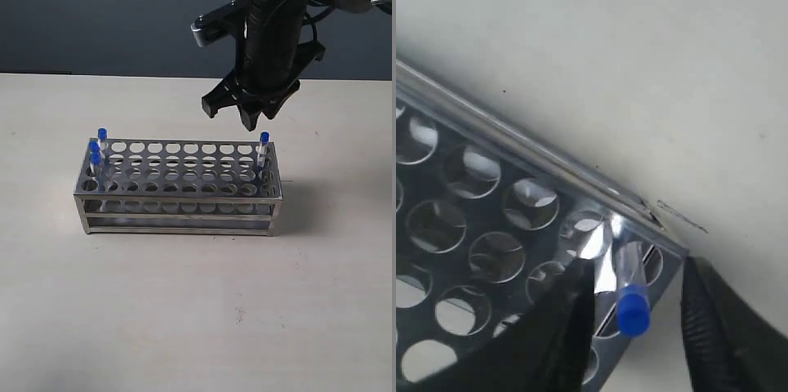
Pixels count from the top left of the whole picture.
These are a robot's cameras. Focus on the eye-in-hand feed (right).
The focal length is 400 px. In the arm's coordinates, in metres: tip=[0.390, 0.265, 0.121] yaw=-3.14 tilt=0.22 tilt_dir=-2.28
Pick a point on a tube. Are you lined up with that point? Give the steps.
Tube: pixel (631, 296)
Where the gripper would land: (620, 227)
Offset right in the image ≈ 0.001 m
Offset up in the image ≈ -0.017 m
Image right, in the arm's axes = (cos(yaw), sin(yaw)) = (cos(-3.14), sin(-3.14)) = (-1.000, -0.002)
Image up, in the arm's axes = (-sin(yaw), cos(yaw)) = (0.002, -1.000)
Move = offset right × image right + offset up × image up = 0.001 × (-1.000, -0.002) + (-0.017) × (0.002, -1.000) = (-0.001, 0.017) m
Goal = tip + move = (0.390, 0.265) + (-0.001, 0.017) = (0.389, 0.282) m
Length of the move = √((-0.001)² + 0.017²) = 0.017 m
Lined up (within 0.02 m)? 0.017 < 0.02, so yes
